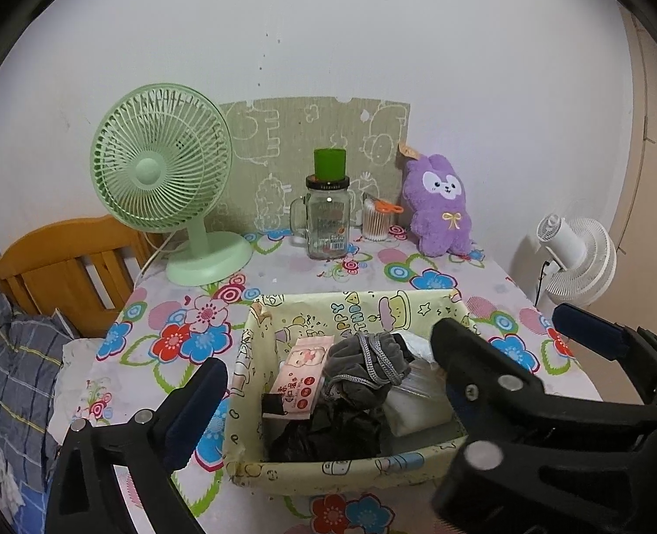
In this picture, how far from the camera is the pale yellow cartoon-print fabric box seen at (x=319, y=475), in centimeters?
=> 11.0 centimeters
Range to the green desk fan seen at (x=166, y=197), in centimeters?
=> 29.4 centimeters
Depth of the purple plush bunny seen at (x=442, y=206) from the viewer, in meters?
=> 0.469 meters
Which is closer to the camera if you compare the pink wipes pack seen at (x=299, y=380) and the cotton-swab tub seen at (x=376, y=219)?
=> the pink wipes pack
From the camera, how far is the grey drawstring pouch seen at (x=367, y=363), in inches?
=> 6.8 inches
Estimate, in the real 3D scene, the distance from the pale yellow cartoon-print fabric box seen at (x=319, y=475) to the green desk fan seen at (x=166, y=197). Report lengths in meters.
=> 0.341 meters
